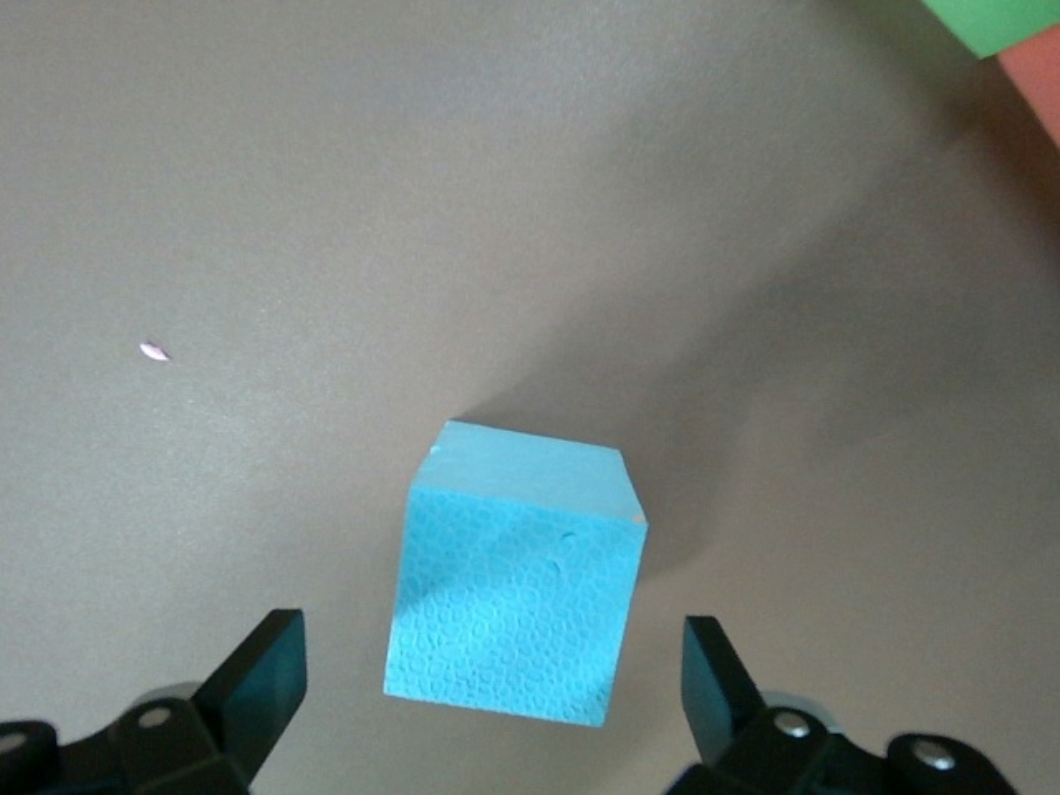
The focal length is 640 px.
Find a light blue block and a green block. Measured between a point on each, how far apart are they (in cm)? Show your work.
Light blue block: pixel (524, 525), depth ≈ 15.5 cm
Green block: pixel (991, 28), depth ≈ 17.4 cm
Offset in the image plane ≈ 18.3 cm
Depth offset = 17.4 − 15.5 = 1.9 cm
Total distance = √(offset in the image plane² + depth offset²) = √(18.3² + 1.9²) = 18.4 cm
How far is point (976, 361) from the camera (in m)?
0.206
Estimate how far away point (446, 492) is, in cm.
15.3
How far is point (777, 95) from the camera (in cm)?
18.9
